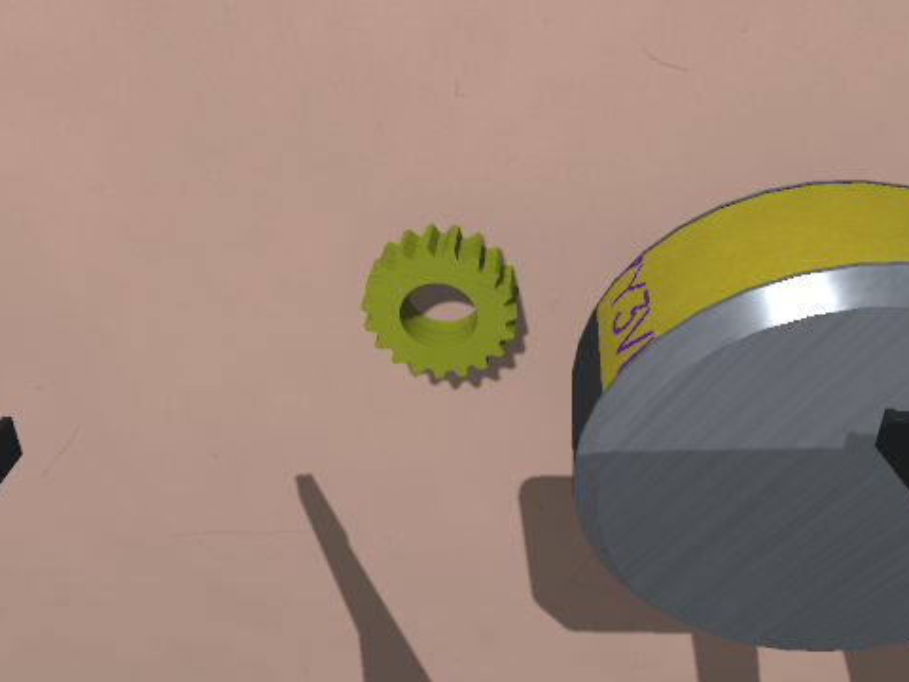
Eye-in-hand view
required lateral move for the can near (788, 404): right
required lateral move for pixel (57, 175): left
L/R offset from the jaws to the gear near (432, 334): left by 0.003 m
pixel (57, 175) along-axis offset from the fingertips: 0.065 m
the gear near (432, 334) ahead of fingertips along the tool axis: 0.056 m
